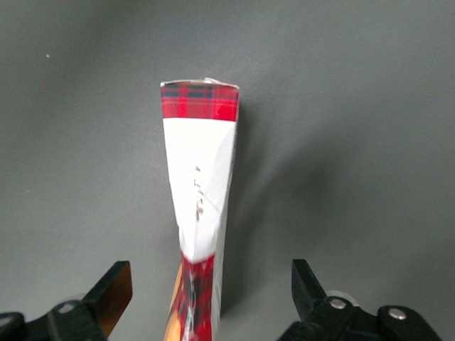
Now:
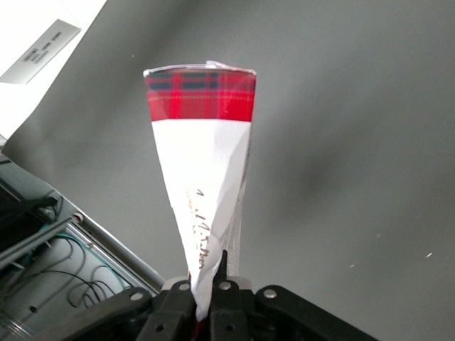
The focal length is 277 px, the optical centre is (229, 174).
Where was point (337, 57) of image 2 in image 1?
out of view
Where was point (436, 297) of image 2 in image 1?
out of view
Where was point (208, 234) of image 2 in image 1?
moved
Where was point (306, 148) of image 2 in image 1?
[418, 239]
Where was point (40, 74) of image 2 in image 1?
out of view
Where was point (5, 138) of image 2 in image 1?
out of view
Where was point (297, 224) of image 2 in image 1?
out of view
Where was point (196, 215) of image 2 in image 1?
moved
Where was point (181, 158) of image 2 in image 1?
moved
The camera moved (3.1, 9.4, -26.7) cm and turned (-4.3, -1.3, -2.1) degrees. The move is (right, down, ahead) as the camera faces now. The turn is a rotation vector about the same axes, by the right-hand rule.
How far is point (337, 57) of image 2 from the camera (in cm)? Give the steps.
Match in image 1: out of view, so can't triangulate
Depth ≈ 47.1 cm
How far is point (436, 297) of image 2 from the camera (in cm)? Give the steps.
Match in image 1: out of view, so can't triangulate
Depth ≈ 55.6 cm
